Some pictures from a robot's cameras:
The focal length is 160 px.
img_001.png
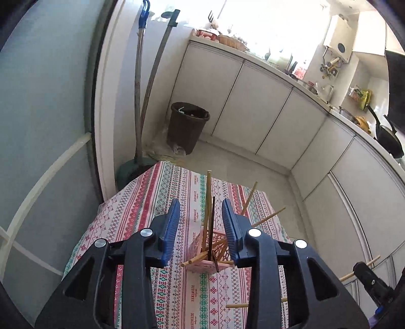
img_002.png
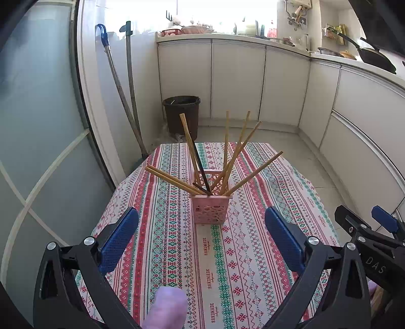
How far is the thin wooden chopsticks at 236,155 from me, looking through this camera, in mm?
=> 284
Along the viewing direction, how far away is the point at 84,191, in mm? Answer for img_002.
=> 322
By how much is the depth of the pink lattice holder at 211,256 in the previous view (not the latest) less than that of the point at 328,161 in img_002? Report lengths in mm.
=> 537
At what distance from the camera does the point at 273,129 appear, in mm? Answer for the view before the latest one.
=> 1111
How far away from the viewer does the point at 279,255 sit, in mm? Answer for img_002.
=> 261
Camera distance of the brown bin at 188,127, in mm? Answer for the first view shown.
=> 918
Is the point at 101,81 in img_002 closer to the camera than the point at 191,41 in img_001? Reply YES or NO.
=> YES
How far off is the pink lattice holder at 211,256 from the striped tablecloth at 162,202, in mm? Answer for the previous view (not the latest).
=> 216
